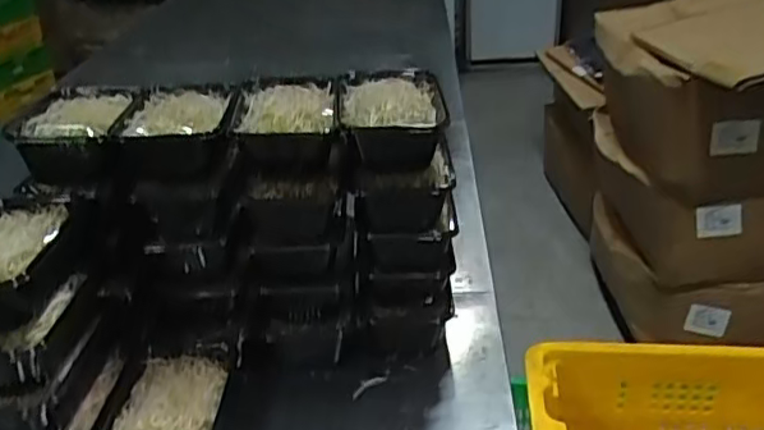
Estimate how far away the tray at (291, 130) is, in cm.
81.8
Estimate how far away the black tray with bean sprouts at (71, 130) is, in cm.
83.8
